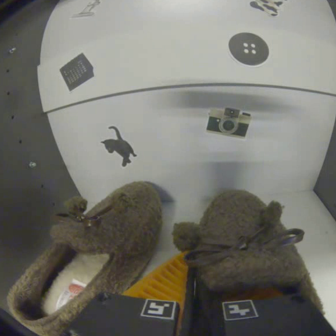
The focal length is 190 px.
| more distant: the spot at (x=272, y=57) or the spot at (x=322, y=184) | The spot at (x=322, y=184). |
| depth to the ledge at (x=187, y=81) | 165 mm. |
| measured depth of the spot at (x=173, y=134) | 198 mm. |
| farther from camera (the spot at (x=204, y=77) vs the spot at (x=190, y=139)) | The spot at (x=190, y=139). |
